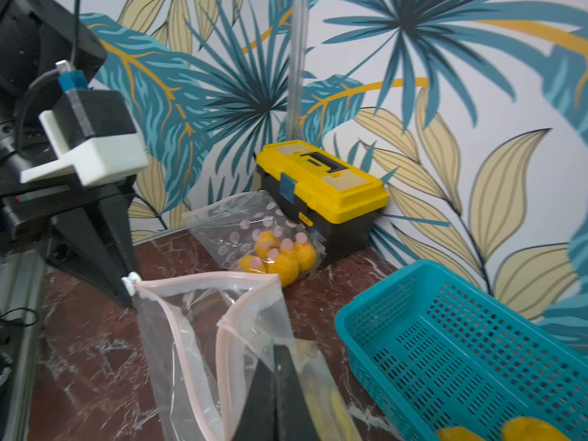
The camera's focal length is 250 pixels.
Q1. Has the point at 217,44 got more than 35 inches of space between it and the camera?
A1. no

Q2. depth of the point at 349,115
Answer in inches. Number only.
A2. 26.0

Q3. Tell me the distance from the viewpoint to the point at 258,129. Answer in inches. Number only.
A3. 30.5

